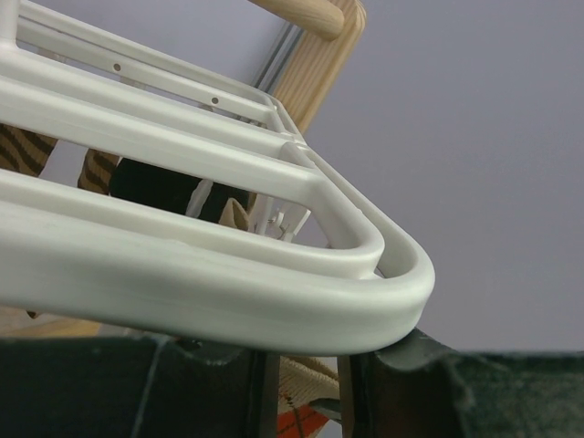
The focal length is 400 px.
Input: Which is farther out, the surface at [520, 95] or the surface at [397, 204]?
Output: Comparing how far the surface at [520, 95] and the surface at [397, 204] are from the camera, the farther is the surface at [397, 204].
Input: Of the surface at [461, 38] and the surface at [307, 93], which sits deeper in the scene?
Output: From the camera's viewpoint, the farther of the surface at [461, 38] and the surface at [307, 93] is the surface at [461, 38].
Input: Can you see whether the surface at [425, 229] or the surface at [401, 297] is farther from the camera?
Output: Comparing the surface at [425, 229] with the surface at [401, 297], the object at greater depth is the surface at [425, 229].
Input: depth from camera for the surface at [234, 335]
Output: In camera coordinates, the surface at [234, 335] has a depth of 74 millimetres.
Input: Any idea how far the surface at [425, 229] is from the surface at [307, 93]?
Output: A straight line from the surface at [425, 229] to the surface at [307, 93] would be 325 millimetres long.
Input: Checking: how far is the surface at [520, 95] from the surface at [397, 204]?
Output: The surface at [520, 95] and the surface at [397, 204] sit about 227 millimetres from each other.
